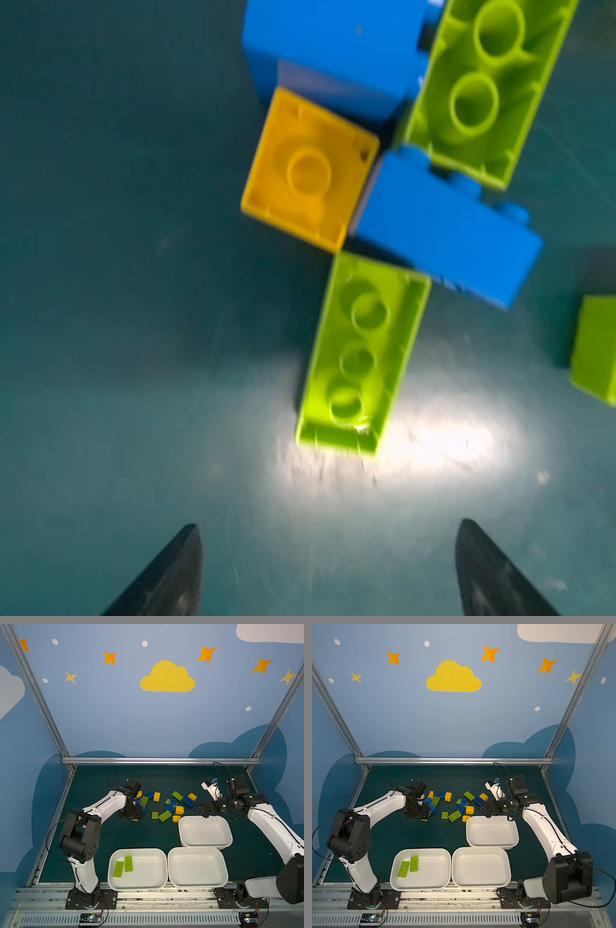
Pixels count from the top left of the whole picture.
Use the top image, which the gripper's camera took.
Q: in the gripper's frame, how should the end effector translate to align with the long lime-green brick at (361, 354) in centimeters?
1.3cm right, 2.8cm up
Tell me whether the blue brick at (443, 229) is above or below the gripper axis in the wrist view, and how far. Use centimeters.
7.0cm up
In which direction and by how much should the end effector translate sideways to align with the blue brick at (443, 229) in centimeters?
3.2cm right
